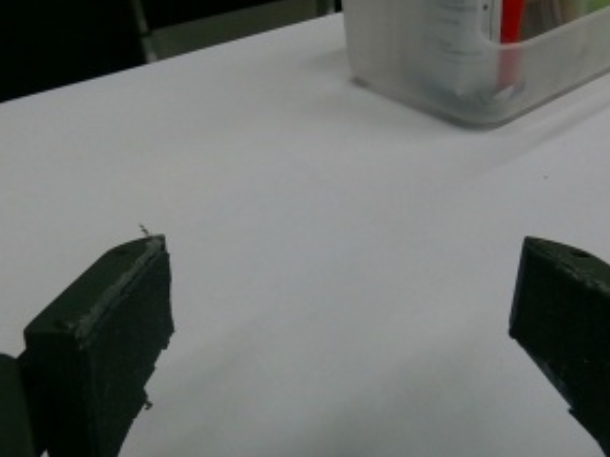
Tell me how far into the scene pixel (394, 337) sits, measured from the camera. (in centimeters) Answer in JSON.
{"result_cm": 16.8}
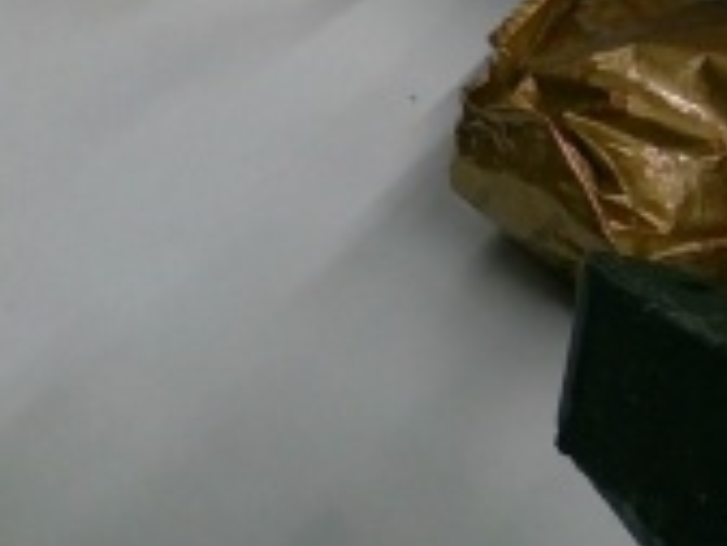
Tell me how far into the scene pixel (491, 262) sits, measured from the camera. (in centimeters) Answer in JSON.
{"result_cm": 18.4}
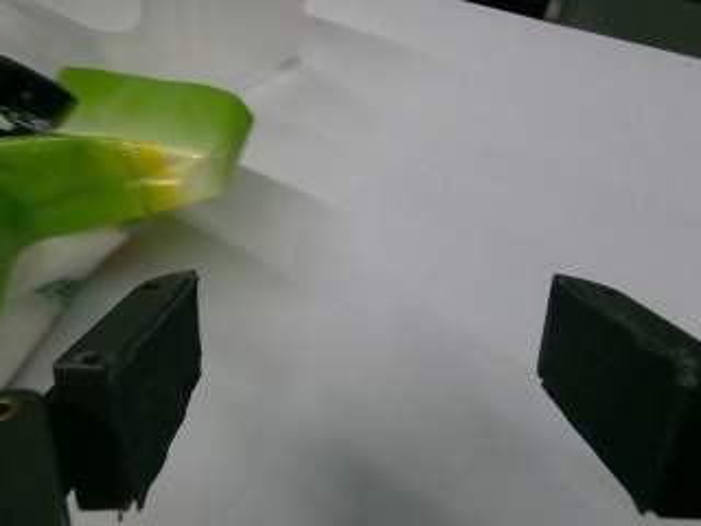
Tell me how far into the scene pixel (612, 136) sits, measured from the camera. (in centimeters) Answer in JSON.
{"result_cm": 25.9}
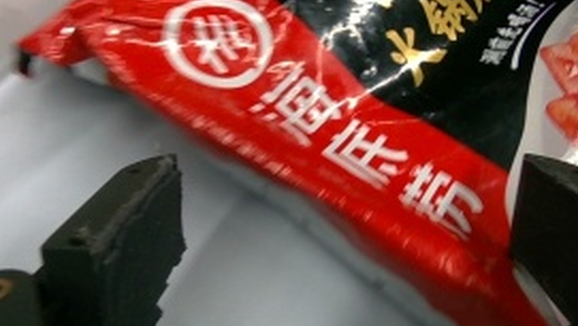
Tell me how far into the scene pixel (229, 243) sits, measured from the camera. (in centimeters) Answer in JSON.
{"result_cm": 12.0}
